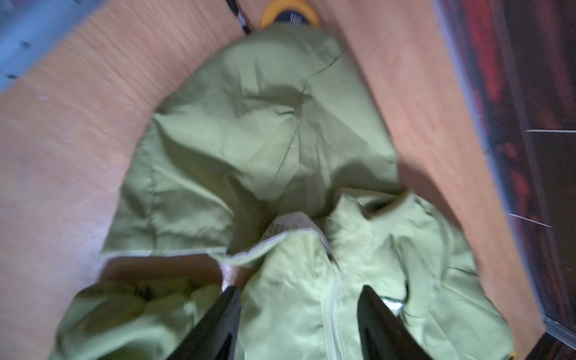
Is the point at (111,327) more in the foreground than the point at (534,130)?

Yes.

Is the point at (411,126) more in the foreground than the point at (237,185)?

No.

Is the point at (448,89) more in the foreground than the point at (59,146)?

No.

